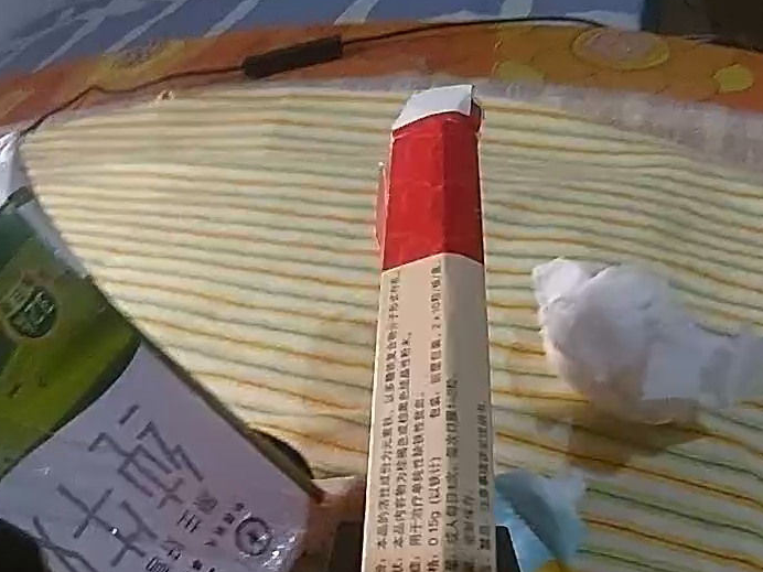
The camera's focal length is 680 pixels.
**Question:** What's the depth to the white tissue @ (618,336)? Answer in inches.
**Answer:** 7.0 in.

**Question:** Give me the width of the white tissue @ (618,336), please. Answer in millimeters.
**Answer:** 38 mm.

